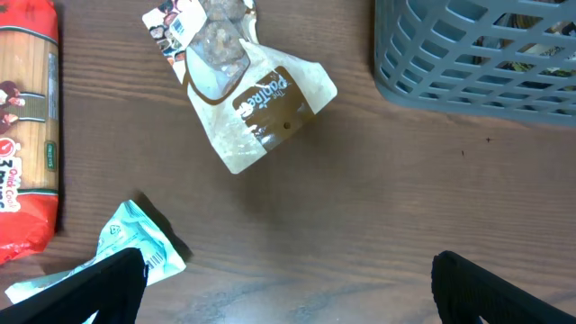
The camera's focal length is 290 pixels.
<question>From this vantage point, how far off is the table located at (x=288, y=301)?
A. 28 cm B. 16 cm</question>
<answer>A</answer>
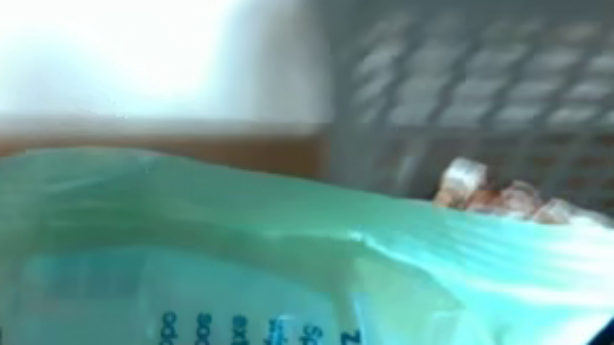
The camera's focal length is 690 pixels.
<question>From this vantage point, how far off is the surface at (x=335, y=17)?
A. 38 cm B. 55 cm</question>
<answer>A</answer>
